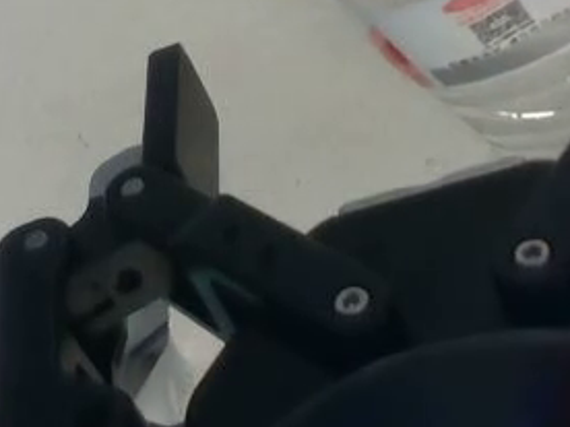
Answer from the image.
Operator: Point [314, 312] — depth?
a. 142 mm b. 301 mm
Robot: a
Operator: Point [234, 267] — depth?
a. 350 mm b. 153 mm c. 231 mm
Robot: b
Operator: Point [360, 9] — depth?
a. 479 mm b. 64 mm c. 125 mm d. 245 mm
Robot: d
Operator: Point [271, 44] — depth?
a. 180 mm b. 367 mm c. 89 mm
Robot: b
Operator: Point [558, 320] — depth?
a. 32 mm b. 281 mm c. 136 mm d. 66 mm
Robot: c
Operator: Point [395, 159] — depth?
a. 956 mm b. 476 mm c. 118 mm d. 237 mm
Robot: b
